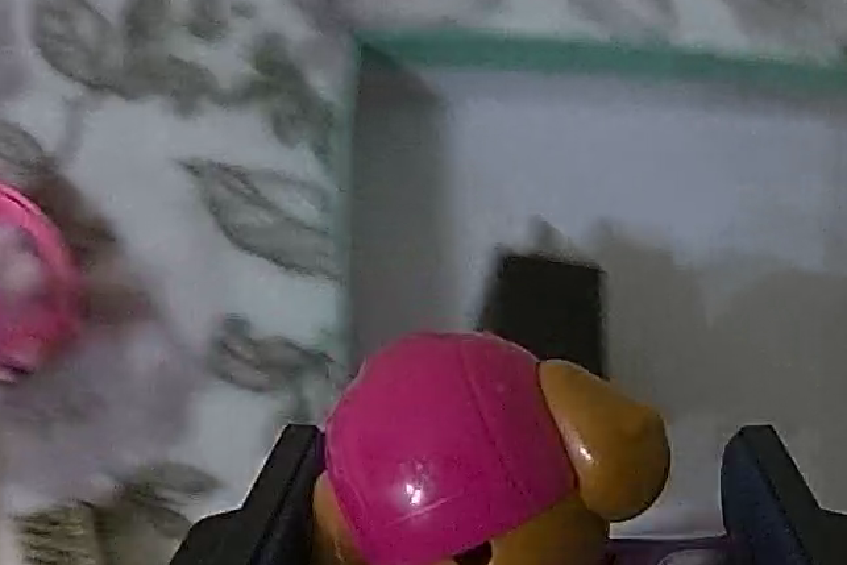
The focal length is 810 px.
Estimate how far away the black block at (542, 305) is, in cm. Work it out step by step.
Actual size: about 2.8 cm
Edge pixels: (485, 290), (606, 322)
Size in pixels = sqrt((606 - 485)^2 + (322 - 290)^2) = 125 px
Depth = focal length * actual size / size in pixels = 810 * 2.8 / 125 = 18.1 cm
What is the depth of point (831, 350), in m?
0.233
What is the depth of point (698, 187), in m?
0.248
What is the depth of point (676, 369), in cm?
22.0
